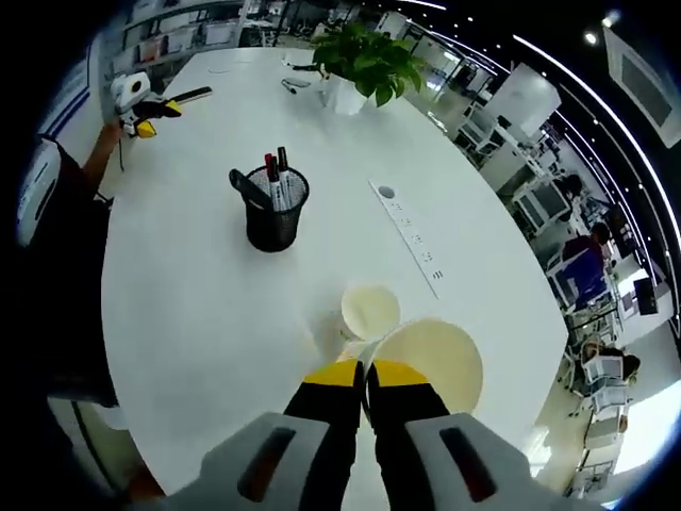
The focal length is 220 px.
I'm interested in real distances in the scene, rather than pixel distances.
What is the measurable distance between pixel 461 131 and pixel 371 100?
2.49 metres

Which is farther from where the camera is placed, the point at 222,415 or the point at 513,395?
the point at 513,395

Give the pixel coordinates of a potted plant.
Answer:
(366,60)

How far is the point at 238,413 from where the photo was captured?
0.20m

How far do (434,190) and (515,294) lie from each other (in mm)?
374

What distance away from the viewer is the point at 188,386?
0.613 feet

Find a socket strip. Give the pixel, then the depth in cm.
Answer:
(410, 240), 44.1 cm

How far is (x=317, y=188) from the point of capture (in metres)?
0.42

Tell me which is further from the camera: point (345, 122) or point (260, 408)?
point (345, 122)

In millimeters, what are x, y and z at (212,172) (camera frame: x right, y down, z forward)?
(-284, -169, 345)

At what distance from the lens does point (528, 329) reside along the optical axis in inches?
18.46

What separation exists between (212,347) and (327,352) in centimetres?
15.6

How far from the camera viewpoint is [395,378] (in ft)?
0.30

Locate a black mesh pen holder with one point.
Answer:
(271, 207)

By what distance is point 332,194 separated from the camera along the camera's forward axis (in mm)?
425

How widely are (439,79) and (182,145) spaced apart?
251.18 inches

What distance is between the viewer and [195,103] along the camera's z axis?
1.408 ft

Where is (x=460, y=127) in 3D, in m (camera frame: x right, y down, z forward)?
(1.433, -1.863, 2.524)

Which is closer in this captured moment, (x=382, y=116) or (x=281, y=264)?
(x=281, y=264)

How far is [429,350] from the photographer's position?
142 mm
